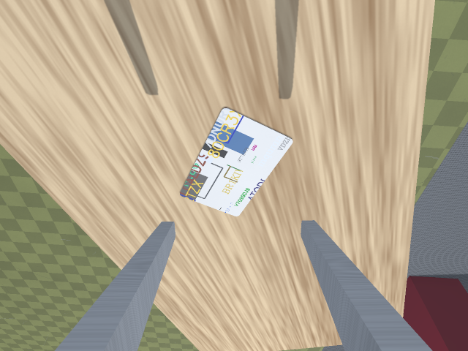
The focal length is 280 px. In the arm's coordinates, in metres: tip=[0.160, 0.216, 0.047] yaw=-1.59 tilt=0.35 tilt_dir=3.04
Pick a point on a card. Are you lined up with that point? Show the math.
Card: at (234, 162)
Spot straight below the gripper: (239, 168)
Offset right in the picture: about -0.004 m
Offset up in the picture: about 0.005 m
Picture right, in the arm's axes = (cos(yaw), sin(yaw)) = (cos(-1.59), sin(-1.59)) = (-0.019, -1.000)
Picture up, in the arm's axes = (-sin(yaw), cos(yaw)) = (1.000, -0.019)
Move = offset right * picture right + offset up * picture up = -0.004 * (-0.019, -1.000) + 0.005 * (1.000, -0.019) = (0.005, 0.004) m
New position = tip + move = (0.160, 0.216) + (0.005, 0.004) = (0.165, 0.220) m
Distance to move = sqrt(0.005^2 + 0.004^2) = 0.006 m
Lined up (within 0.02 m)? 0.006 < 0.02, so yes
